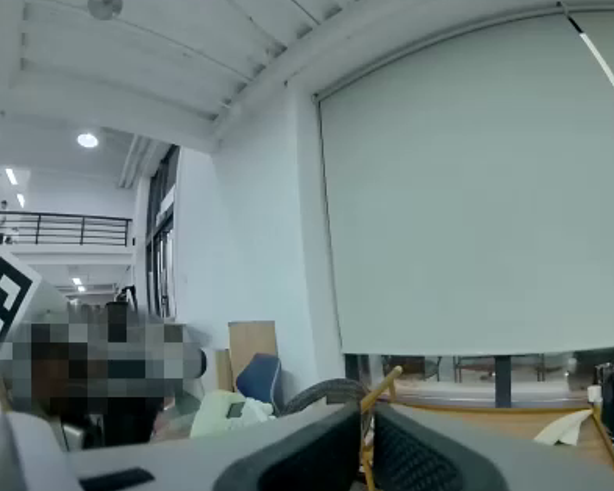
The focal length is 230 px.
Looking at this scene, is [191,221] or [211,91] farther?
[191,221]

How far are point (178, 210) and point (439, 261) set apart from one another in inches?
129.06

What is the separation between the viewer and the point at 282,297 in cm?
146.9

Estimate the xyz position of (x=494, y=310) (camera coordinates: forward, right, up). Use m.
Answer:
(0.787, 0.807, -0.261)

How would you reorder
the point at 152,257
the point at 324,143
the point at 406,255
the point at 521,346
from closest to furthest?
1. the point at 521,346
2. the point at 406,255
3. the point at 324,143
4. the point at 152,257

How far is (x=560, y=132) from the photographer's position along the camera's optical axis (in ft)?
2.15

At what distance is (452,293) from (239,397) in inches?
51.80

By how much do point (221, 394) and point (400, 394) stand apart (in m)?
1.12

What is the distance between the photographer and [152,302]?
5.27m

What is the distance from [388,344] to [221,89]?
2.51 meters

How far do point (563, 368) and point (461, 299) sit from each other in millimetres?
785

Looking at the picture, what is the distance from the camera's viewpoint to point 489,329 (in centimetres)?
78.6

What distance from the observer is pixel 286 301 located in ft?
4.71

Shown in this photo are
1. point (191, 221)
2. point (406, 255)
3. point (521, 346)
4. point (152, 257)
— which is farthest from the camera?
point (152, 257)

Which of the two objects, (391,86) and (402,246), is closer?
(402,246)

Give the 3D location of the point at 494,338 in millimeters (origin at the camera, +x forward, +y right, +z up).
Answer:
(763, 810, -390)

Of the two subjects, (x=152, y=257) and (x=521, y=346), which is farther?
(x=152, y=257)

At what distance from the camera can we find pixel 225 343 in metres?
1.97

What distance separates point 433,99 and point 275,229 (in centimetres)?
122.1

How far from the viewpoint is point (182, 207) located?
3103 millimetres

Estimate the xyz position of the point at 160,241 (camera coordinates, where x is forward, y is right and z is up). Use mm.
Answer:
(4947, -3144, 165)

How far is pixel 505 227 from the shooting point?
2.649ft

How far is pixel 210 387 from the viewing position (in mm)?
1875
